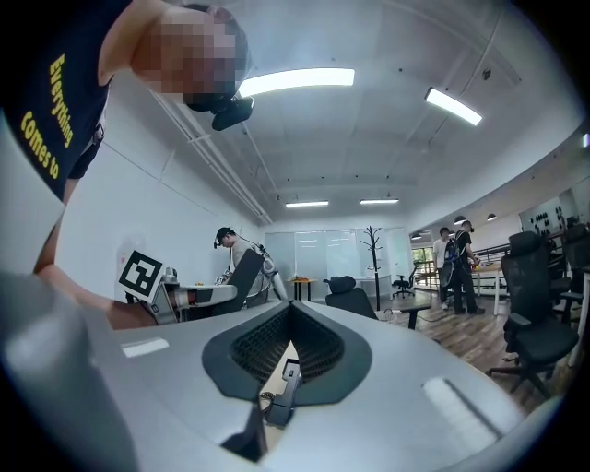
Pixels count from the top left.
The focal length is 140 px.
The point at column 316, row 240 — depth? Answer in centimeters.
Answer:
480.8 cm
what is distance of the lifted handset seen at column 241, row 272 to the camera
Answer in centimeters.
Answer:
26.2 cm
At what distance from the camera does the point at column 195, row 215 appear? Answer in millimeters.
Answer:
2152 mm
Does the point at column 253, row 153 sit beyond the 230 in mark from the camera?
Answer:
no
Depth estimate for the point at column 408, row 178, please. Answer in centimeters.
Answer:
370.7 cm
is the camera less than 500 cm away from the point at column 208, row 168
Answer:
yes
